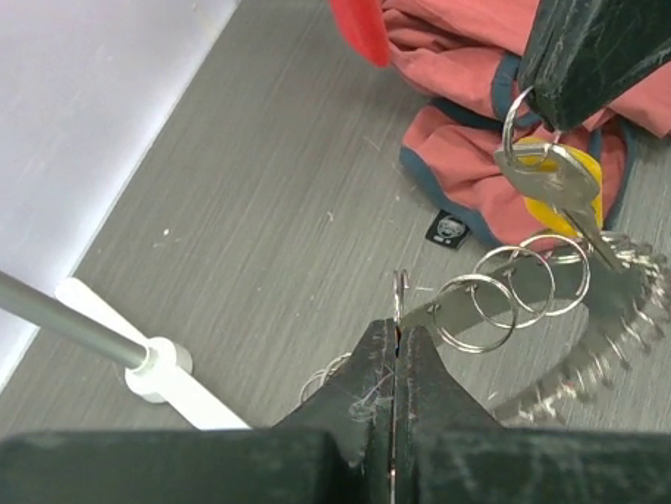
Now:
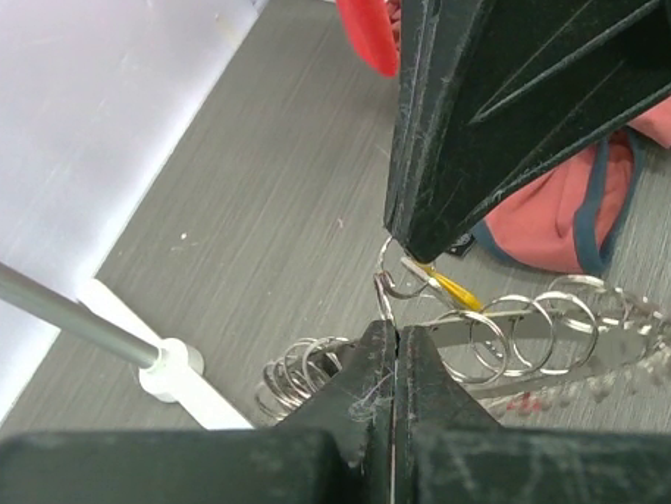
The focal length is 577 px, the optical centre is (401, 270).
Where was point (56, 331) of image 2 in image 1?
[35, 331]
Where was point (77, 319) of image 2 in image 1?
[59, 318]
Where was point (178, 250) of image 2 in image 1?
[161, 246]
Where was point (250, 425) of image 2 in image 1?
[246, 425]
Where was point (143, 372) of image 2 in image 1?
[129, 372]
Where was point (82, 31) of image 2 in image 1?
[56, 20]
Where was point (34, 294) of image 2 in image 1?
[17, 293]
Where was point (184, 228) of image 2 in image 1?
[166, 224]
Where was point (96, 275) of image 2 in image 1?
[74, 274]
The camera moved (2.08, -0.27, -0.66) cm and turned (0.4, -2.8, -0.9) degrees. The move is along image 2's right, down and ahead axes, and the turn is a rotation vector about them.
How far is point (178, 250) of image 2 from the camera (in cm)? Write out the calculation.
Same point in image 1: (161, 246)
Lens distortion: small
With the camera's turn undone = (161, 246) rotated by (-0.4, 2.8, 0.9) degrees = (194, 247)
Shift in x = 194 − 178 = 16 px
Pixels from centre = 194 − 401 = -207 px
Depth = (focal length × move right − pixels from centre × move ahead) ÷ shift = (577 × 2.08 − (-207) × (-0.66)) ÷ 16 = (1200.16 − 136.62) ÷ 16 = 1063.54 ÷ 16 = 66.5 cm
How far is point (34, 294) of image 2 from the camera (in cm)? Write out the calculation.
Same point in image 1: (17, 293)
Lens distortion: small
With the camera's turn undone = (17, 293) rotated by (-0.4, 2.8, 0.9) degrees = (56, 291)
Shift in x = 56 − 34 = 22 px
Pixels from centre = 56 − 401 = -345 px
Depth = (focal length × move right − pixels from centre × move ahead) ÷ shift = (577 × 2.08 − (-345) × (-0.66)) ÷ 22 = (1200.16 − 227.7) ÷ 22 = 972.46 ÷ 22 = 44.2 cm
